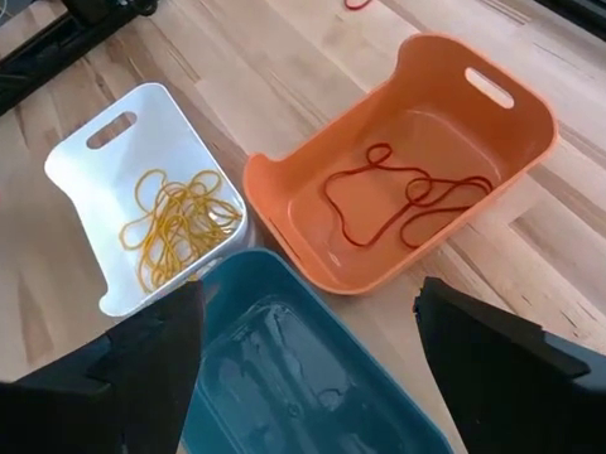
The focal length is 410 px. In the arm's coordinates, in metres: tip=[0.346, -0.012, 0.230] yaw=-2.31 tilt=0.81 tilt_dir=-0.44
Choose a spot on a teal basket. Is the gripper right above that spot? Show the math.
Teal basket: at (294, 366)
Spot straight below the gripper: (374, 358)
Gap right in the image ≈ -0.069 m
Gap up in the image ≈ 0.002 m
Image right, in the arm's axes = (cos(yaw), sin(yaw)) = (cos(-2.31), sin(-2.31)) = (-0.674, -0.739)
Image up, in the arm's axes = (-sin(yaw), cos(yaw)) = (0.739, -0.674)
Move = gap right * image right + gap up * image up = -0.069 * (-0.674, -0.739) + 0.002 * (0.739, -0.674) = (0.048, 0.050) m
Target = tip + move = (0.346, -0.012) + (0.048, 0.050) = (0.394, 0.038) m
Length of the move = sqrt(0.048^2 + 0.050^2) = 0.069 m
Lined up (within 0.02 m)? 0.069 >= 0.02, so no
